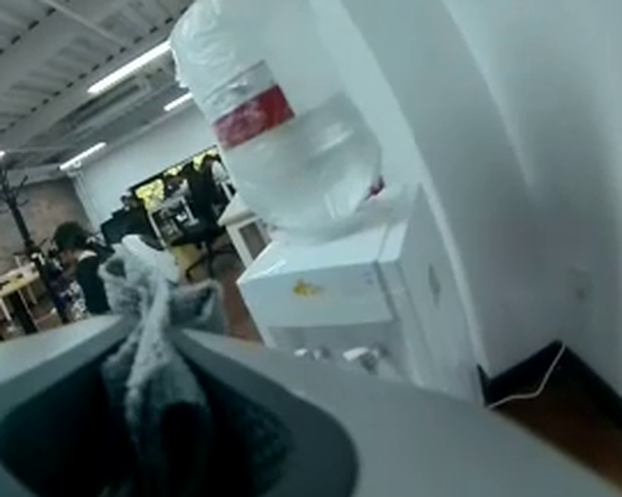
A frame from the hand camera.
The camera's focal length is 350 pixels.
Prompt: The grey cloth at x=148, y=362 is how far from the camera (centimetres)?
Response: about 8.8 cm

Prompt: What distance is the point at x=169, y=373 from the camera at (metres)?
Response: about 0.088 m

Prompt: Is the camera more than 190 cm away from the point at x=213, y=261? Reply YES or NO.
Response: YES

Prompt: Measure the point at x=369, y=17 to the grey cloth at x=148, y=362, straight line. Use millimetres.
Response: about 995 mm

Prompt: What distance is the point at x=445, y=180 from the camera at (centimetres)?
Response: about 101.6 cm

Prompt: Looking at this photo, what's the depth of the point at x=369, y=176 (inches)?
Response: about 23.7 in

